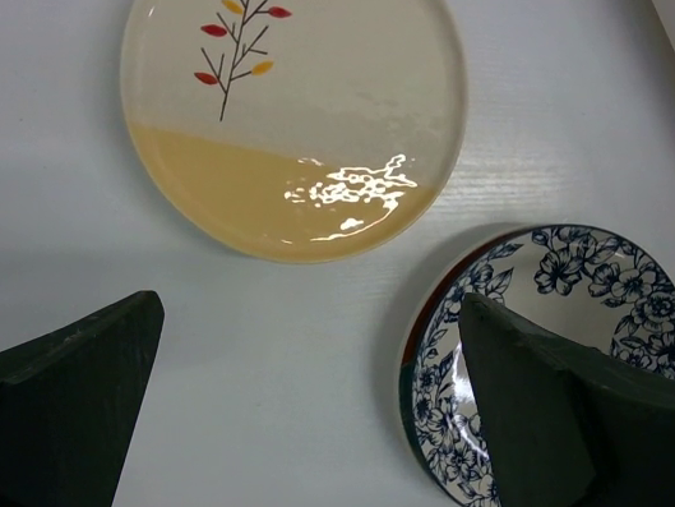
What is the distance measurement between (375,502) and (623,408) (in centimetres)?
33.7

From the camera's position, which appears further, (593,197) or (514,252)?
(593,197)

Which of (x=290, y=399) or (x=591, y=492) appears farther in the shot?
(x=290, y=399)

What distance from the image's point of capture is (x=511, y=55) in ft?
1.137

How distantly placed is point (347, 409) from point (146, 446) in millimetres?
138

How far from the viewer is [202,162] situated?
0.292 metres

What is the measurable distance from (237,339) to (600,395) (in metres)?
0.280

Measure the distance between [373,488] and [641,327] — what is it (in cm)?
22.8

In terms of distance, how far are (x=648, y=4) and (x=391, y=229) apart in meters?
0.259

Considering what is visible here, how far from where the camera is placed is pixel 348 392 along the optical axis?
350mm

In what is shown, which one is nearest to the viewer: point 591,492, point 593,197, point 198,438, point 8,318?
point 591,492

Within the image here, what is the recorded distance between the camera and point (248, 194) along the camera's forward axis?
11.75 inches

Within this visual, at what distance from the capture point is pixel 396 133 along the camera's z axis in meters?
0.320

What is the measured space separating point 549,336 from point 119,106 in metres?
0.286

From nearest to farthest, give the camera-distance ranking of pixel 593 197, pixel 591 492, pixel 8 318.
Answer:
pixel 591 492 < pixel 8 318 < pixel 593 197

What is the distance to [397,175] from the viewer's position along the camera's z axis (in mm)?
322

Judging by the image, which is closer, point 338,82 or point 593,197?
point 338,82

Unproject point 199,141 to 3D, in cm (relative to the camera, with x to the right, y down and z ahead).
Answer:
(-8.2, -6.7, 29.2)

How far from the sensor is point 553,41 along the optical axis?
1.152 feet

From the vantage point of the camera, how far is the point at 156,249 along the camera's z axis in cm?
31.5

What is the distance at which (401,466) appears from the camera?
1.191 feet

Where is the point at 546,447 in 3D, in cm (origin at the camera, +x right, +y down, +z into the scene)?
(3.9, 3.6, 9.3)

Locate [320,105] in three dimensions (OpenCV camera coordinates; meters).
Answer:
(-0.010, -0.092, 0.309)
